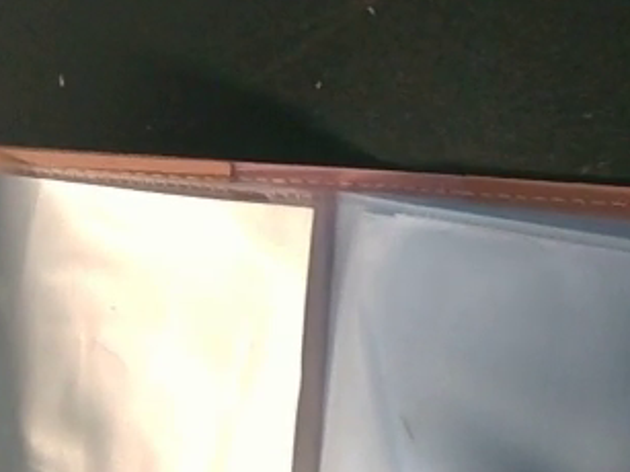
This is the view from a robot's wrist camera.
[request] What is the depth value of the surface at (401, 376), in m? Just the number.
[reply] 0.123
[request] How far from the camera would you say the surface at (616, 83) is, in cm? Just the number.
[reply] 11.6
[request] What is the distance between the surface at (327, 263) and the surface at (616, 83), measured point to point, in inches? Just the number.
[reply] 2.0
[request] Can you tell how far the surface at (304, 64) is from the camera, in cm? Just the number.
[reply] 15.2
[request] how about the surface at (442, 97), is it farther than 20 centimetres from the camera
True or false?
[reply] False
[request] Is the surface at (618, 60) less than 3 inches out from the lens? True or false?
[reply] False
